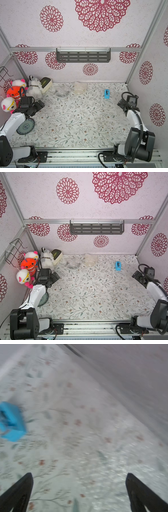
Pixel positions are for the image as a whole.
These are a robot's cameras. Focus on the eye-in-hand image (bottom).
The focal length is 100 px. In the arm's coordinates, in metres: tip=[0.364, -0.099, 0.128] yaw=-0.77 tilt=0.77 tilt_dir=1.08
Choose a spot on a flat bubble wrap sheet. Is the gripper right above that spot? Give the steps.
Flat bubble wrap sheet: pixel (121, 459)
Spot straight below the gripper: (94, 465)
Gap right in the image: about 0.055 m
Gap up in the image: about 0.013 m
Image right, in the arm's axes = (cos(yaw), sin(yaw)) = (cos(-0.77), sin(-0.77)) = (0.718, -0.696)
Image up, in the arm's axes = (-sin(yaw), cos(yaw)) = (0.696, 0.718)
Move = gap right * image right + gap up * image up = 0.055 * (0.718, -0.696) + 0.013 * (0.696, 0.718) = (0.049, -0.029) m
New position = tip + move = (0.364, -0.099) + (0.049, -0.029) = (0.413, -0.128) m
Distance to move = sqrt(0.049^2 + (-0.029)^2) = 0.057 m
Lined up (within 0.02 m)? 0.057 >= 0.02, so no
